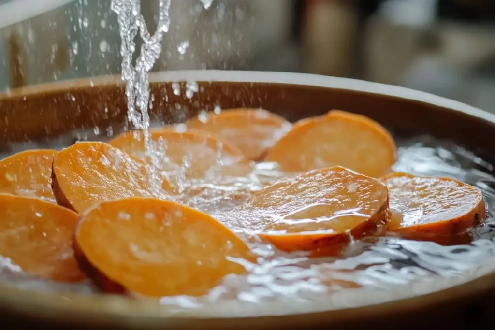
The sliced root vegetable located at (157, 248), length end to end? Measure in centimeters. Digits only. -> 7.0
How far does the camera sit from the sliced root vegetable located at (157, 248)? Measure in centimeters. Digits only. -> 33.6
